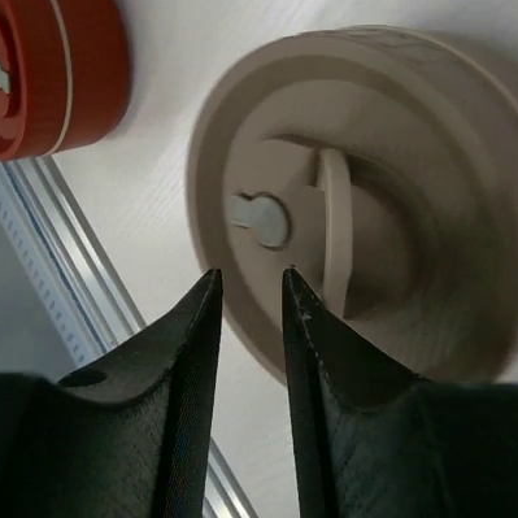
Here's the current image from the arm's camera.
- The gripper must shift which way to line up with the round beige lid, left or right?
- right
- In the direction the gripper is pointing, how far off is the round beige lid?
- about 1.1 centimeters
